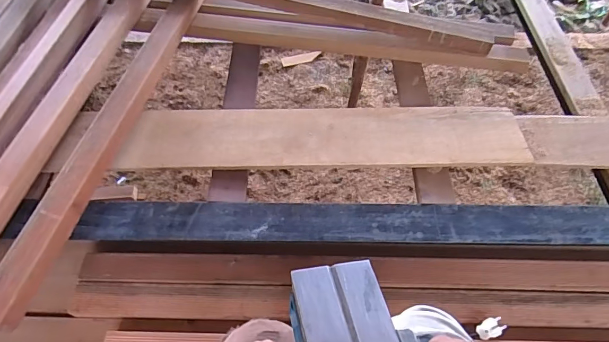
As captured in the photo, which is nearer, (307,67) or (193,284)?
(193,284)

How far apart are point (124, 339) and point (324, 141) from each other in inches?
24.62

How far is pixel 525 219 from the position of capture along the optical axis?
924mm

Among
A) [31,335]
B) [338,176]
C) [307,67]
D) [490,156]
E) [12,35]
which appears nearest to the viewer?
[31,335]

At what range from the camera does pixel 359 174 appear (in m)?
2.115

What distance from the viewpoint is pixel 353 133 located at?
103.4 centimetres

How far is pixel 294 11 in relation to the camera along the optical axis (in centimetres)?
130.3

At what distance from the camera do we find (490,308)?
85.0cm

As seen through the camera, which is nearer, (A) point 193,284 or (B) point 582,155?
(A) point 193,284

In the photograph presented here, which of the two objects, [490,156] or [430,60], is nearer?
[490,156]

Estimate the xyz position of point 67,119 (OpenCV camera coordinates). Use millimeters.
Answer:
(-598, -130, 1014)

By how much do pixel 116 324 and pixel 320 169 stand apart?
1.382 metres

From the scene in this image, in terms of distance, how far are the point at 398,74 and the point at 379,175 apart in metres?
0.958

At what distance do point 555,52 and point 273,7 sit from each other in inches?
37.09

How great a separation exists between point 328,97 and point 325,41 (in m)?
1.138

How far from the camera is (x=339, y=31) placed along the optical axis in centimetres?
128.6

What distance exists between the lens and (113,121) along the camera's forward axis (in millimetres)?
955

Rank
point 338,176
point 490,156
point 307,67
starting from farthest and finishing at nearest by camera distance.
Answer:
point 307,67 > point 338,176 > point 490,156

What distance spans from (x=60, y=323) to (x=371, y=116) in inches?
34.81

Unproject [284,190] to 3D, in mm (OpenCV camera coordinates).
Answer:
(-104, 98, 2039)

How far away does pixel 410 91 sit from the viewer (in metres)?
1.179

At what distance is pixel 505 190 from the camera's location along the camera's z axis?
207.0cm

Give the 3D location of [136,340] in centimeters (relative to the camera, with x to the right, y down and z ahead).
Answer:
(-34.4, 34.7, 81.4)
